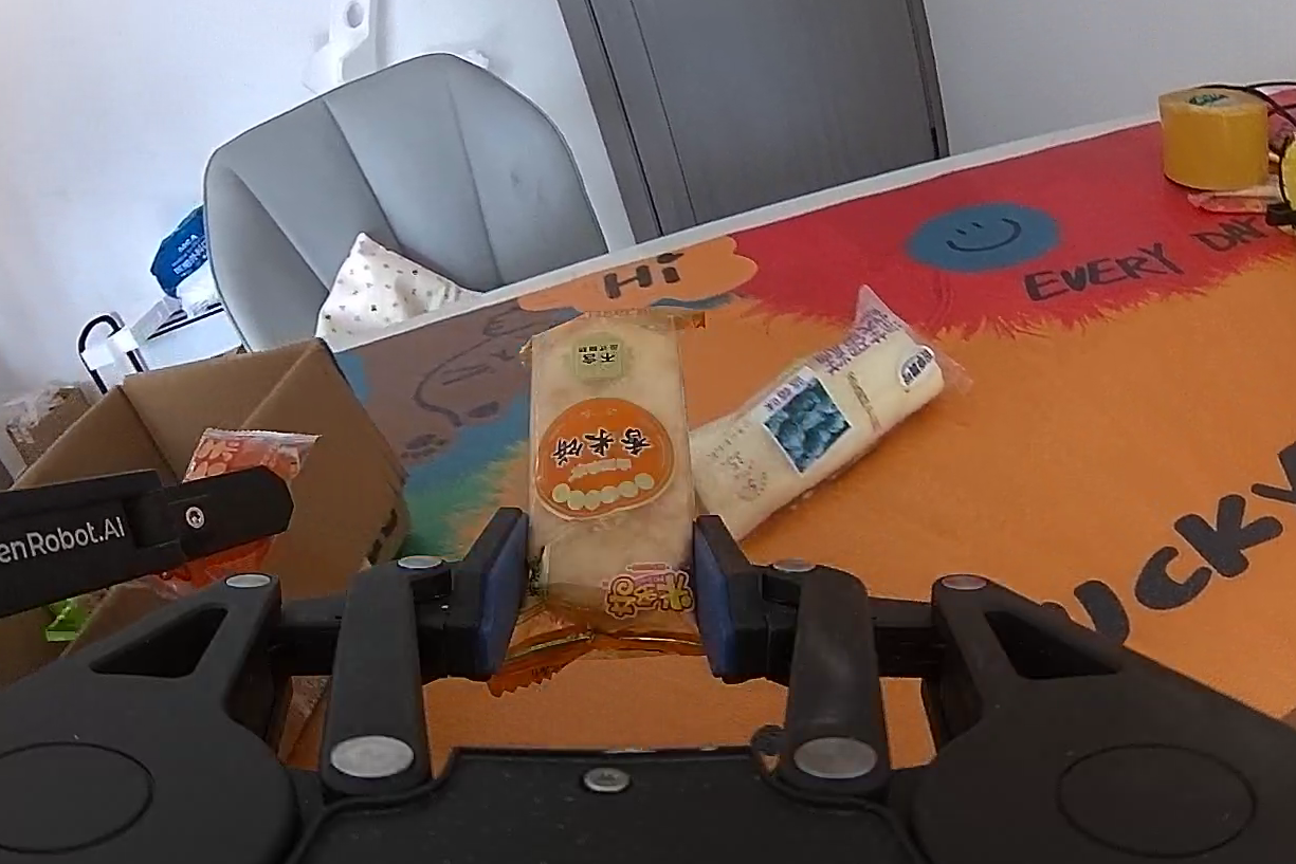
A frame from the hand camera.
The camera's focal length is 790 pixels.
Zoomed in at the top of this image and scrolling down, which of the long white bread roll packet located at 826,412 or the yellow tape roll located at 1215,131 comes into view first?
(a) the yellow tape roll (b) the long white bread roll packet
(a) the yellow tape roll

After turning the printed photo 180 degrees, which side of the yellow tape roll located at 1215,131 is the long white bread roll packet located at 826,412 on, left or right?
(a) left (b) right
(b) right

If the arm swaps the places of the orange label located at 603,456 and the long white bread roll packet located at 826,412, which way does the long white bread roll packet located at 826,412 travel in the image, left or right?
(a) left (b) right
(a) left

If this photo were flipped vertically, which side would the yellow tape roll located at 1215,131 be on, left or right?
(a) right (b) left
(a) right

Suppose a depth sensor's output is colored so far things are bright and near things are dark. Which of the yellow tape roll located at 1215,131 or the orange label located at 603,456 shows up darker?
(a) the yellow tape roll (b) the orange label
(b) the orange label

